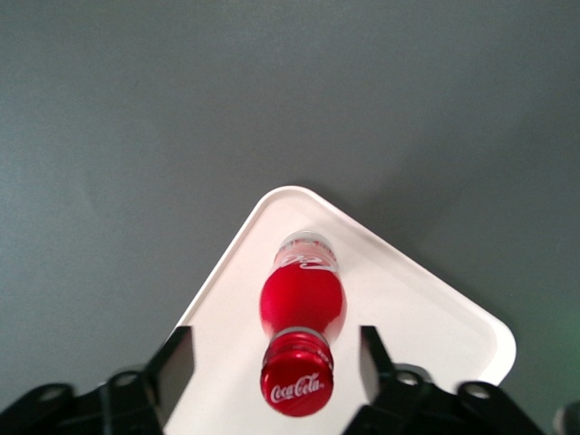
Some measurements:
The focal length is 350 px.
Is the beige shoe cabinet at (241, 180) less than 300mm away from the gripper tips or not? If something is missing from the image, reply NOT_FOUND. NOT_FOUND
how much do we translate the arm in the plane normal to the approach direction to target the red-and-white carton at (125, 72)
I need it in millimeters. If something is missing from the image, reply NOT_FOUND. NOT_FOUND
Give the pixel coordinates of the coke bottle. If something is missing from the image, reply NOT_FOUND. (302, 294)
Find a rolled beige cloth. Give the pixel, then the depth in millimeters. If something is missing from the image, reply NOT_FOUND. NOT_FOUND
